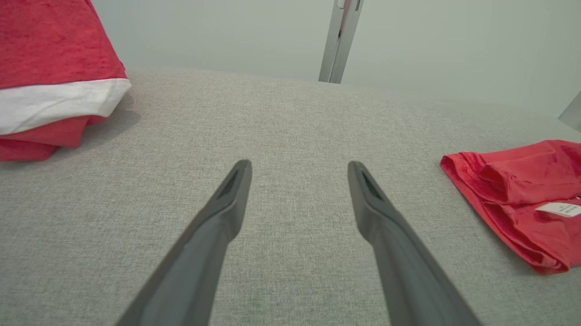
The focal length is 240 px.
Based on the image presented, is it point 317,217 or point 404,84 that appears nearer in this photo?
point 317,217

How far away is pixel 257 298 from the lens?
161 millimetres

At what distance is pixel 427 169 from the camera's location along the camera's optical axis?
0.894ft

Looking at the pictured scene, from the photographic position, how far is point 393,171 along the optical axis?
262 millimetres

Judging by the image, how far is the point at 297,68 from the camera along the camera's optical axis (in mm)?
739

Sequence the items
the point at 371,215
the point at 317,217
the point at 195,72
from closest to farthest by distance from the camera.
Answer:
1. the point at 371,215
2. the point at 317,217
3. the point at 195,72

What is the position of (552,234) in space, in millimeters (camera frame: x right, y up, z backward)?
(232, -64, -200)

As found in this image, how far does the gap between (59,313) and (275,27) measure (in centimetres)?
71.1

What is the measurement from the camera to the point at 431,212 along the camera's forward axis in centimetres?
22.8

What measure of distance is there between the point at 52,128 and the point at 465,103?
2.104 feet

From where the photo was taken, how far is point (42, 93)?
19.2cm

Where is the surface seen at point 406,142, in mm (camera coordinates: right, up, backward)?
(151, 27, -309)

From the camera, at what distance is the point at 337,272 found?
180 mm

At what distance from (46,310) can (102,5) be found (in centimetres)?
75.9

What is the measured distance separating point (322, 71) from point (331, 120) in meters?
0.488

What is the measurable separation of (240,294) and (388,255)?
125 mm

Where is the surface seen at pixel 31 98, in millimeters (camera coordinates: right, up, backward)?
(-216, 54, -188)

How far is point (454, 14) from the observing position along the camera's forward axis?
66.0 cm

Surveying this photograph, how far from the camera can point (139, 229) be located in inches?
7.08

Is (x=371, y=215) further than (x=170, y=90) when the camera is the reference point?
No

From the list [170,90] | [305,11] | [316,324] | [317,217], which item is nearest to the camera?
[316,324]

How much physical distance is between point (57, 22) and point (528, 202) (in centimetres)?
46.8

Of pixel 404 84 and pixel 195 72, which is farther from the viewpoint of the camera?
pixel 404 84
